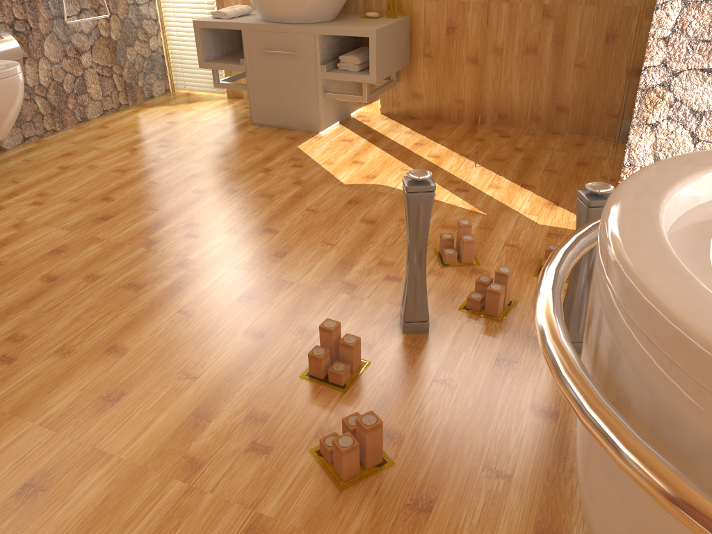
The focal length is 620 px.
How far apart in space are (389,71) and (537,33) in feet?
2.92

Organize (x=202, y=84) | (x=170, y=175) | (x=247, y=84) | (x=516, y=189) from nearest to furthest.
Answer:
(x=516, y=189), (x=170, y=175), (x=247, y=84), (x=202, y=84)

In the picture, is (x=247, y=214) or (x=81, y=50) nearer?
(x=247, y=214)

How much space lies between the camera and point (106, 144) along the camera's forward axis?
339 cm

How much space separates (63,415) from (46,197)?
60.6 inches

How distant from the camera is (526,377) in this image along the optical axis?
1.62 m

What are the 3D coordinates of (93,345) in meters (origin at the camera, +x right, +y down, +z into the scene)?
(-0.76, 0.23, 1.78)

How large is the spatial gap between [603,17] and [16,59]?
9.40 feet

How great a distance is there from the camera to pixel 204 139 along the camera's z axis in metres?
3.44

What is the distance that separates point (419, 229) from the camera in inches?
64.7

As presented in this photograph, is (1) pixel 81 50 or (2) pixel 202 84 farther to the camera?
(2) pixel 202 84

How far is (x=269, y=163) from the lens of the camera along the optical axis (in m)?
3.09

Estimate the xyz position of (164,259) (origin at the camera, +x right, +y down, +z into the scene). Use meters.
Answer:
(-0.69, -0.03, 2.23)

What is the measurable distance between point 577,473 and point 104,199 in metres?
2.35

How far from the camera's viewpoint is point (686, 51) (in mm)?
1940

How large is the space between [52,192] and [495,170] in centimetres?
205

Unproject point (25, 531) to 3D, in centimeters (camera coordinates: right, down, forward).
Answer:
(-66, 53, 124)

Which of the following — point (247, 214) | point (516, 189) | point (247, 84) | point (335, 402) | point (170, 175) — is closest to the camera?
point (335, 402)

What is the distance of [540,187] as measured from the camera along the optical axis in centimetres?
274

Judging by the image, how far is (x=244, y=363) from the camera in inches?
66.5

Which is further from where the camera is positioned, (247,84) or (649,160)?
(247,84)

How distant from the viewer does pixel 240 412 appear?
1522mm

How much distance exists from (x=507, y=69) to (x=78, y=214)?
6.42ft
